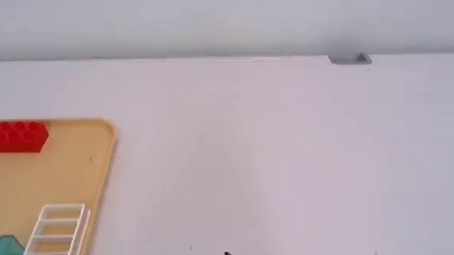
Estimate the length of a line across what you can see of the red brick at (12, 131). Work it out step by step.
Real size: about 3.6 cm
Endpoints: (12, 121), (12, 152)
Size in pixels = 152 - 121 = 31 px
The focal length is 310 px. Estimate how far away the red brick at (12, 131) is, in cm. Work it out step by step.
Distance from the camera = focal length * real size / size in pixels = 310 * 3.6 / 31 = 36.0 cm
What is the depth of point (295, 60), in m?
0.496
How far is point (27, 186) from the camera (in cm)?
31.0
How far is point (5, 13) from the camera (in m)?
0.464
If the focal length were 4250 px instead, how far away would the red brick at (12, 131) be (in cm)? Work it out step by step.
Distance from the camera = focal length * real size / size in pixels = 4250 * 3.6 / 31 = 493.5 cm
